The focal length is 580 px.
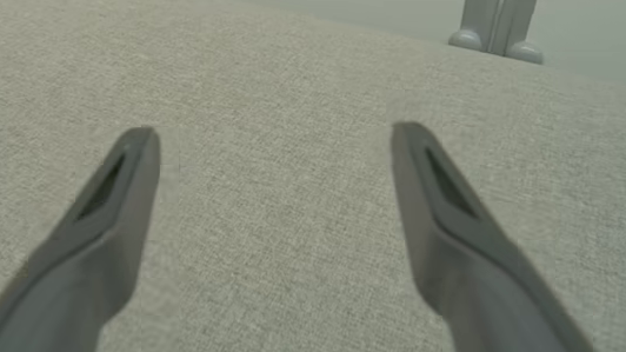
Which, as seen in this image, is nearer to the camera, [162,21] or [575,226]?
[575,226]

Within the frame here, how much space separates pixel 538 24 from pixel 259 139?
478 millimetres

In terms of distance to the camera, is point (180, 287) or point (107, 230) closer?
point (107, 230)

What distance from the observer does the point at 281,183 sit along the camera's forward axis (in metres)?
0.280

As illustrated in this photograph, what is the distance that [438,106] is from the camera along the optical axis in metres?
0.337

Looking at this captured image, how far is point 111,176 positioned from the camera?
9.4 cm

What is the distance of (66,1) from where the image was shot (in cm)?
44.5

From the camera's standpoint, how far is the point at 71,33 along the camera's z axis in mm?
392

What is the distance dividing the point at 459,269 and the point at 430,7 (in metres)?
0.661

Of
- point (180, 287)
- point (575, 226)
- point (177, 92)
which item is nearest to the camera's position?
point (180, 287)

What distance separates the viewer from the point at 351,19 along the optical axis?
75.2cm

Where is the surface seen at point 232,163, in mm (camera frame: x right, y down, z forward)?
(-40, -7, 290)

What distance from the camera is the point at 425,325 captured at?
0.230 meters

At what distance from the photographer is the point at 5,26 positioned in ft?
1.314

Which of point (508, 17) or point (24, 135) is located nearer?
point (24, 135)

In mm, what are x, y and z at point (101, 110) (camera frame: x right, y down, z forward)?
(-120, -37, 319)

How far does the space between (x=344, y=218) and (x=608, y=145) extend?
0.515ft

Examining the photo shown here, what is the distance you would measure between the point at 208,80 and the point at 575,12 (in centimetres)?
46.5

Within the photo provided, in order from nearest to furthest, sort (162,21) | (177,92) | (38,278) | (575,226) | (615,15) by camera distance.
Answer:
(38,278), (575,226), (177,92), (162,21), (615,15)

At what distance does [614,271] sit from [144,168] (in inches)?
8.64

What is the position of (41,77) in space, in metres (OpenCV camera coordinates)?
(-0.169, -0.060, 0.343)

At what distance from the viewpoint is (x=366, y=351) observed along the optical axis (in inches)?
8.69

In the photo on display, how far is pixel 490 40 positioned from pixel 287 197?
50.5cm
